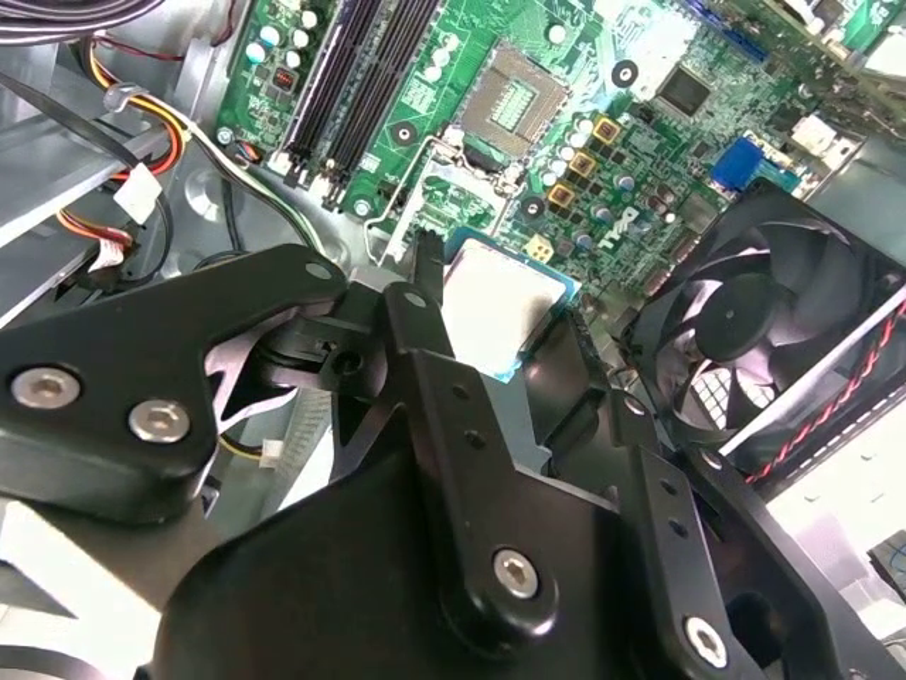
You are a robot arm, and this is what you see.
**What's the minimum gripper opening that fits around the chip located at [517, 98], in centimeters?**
3.8 centimetres or so.

